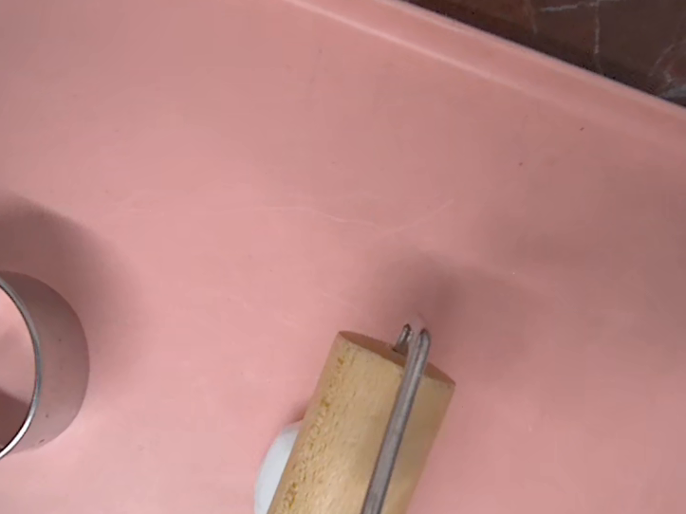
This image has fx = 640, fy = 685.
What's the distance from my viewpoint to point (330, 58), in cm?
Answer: Approximately 24.1 cm.
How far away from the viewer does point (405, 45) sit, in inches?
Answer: The depth is 9.4 in.
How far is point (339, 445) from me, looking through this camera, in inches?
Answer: It's 7.0 in away.
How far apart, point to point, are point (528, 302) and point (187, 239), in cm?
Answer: Around 12.7 cm.
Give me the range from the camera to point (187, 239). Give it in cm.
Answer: That's 24.4 cm.
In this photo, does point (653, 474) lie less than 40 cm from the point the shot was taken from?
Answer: Yep
